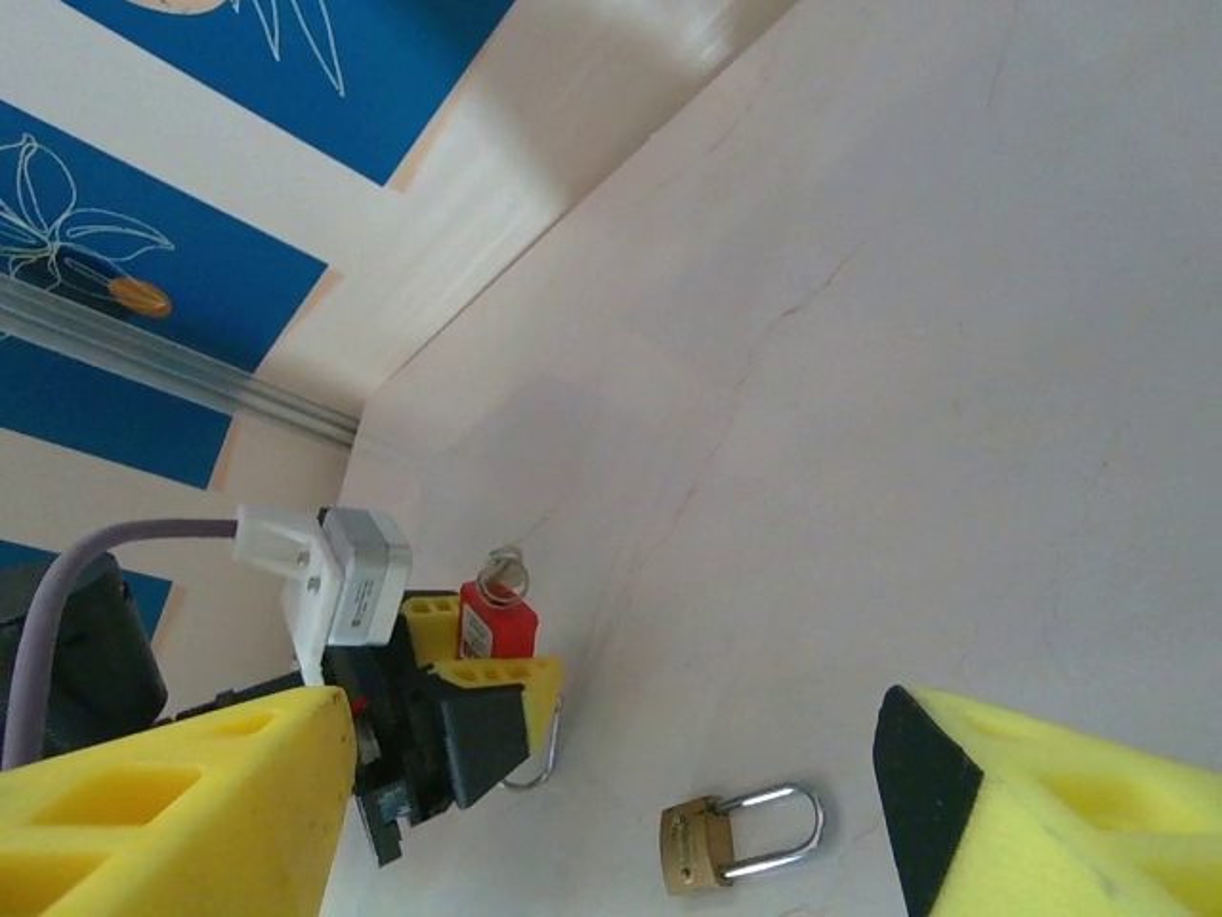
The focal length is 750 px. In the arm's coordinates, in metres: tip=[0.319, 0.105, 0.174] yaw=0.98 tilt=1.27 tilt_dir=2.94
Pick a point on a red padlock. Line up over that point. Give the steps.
Red padlock: at (499, 629)
Going straight down, the gripper lands at: (1148, 853)
Gap right in the image ≈ -0.198 m
Gap up in the image ≈ 0.102 m
Image right, in the arm's axes = (cos(yaw), sin(yaw)) = (cos(0.98), sin(0.98)) = (0.557, 0.830)
Image up, in the arm's axes = (-sin(yaw), cos(yaw)) = (-0.830, 0.557)
Move = gap right · image right + gap up · image up = -0.198 · (0.557, 0.830) + 0.102 · (-0.830, 0.557) = (-0.195, -0.108) m
Target = tip + move = (0.319, 0.105) + (-0.195, -0.108) = (0.124, -0.003) m
Length of the move = √((-0.195)² + (-0.108)²) = 0.223 m
Lined up already (within 0.02 m)? 0.223 ≥ 0.02, so no
